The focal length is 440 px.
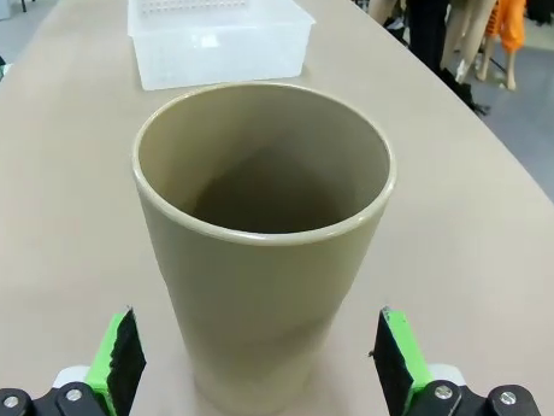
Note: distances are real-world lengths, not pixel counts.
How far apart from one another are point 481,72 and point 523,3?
54.8 centimetres

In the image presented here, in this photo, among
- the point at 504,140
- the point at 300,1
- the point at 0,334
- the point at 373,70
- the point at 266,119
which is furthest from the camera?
the point at 504,140

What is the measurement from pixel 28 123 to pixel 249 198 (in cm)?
34.4

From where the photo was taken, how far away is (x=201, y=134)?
0.17 meters

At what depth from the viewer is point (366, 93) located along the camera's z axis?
0.50 metres

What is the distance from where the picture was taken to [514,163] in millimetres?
423

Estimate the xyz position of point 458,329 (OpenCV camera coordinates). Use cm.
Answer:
(12.4, 8.3, 27.4)

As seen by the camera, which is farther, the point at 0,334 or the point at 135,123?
the point at 135,123

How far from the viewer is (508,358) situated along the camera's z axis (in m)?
0.26

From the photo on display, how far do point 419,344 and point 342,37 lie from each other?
500 millimetres

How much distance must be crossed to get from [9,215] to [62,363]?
15.4cm

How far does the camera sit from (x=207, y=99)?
16.8 cm

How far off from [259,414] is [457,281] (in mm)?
175

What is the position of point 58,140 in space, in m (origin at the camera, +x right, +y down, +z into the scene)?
(-0.218, -0.067, 0.397)

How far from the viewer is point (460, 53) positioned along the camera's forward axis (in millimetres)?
2047

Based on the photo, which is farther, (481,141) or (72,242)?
(481,141)

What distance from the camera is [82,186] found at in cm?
35.0

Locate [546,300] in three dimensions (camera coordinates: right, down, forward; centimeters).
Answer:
(21.2, 7.4, 29.4)

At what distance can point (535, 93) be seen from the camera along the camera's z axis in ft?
8.36

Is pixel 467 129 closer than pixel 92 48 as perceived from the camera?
Yes

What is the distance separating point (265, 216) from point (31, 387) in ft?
0.58

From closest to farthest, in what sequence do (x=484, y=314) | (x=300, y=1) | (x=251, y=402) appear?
(x=251, y=402) → (x=484, y=314) → (x=300, y=1)

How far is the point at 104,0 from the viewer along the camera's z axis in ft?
2.41
